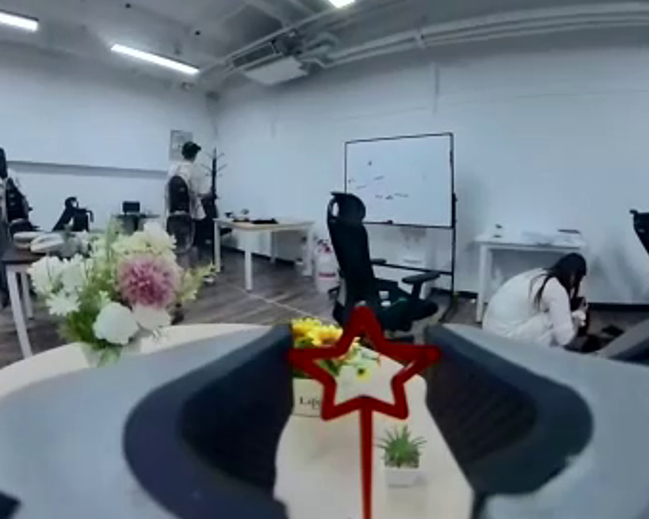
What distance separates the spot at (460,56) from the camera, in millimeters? The spot at (460,56) sits about 2405 mm away.
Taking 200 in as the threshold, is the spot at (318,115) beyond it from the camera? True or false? False
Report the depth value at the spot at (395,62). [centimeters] 285.7 cm.
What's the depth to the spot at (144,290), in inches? It's roughly 11.6 in from the lens.
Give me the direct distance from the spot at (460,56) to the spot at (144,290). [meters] Best guess: 3.490 m.
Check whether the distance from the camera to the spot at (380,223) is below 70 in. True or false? False
